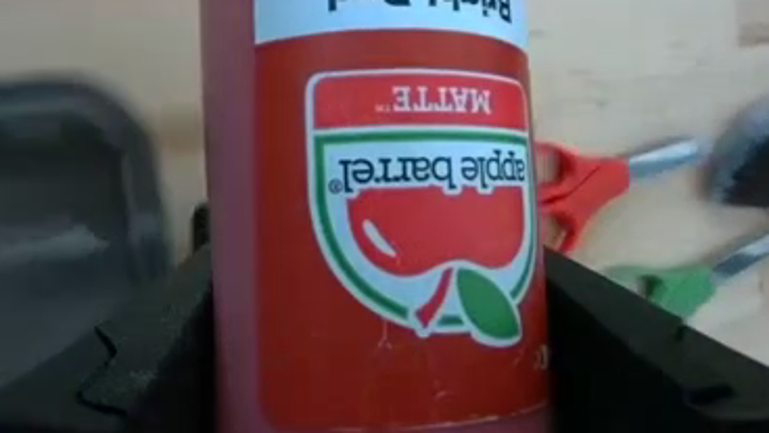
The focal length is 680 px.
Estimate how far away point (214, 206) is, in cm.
8.2
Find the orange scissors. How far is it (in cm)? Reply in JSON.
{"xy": [594, 178], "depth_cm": 28.9}
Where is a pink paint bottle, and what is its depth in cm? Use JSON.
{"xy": [381, 279], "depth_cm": 6.9}
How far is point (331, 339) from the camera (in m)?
0.069
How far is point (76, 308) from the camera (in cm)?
24.2
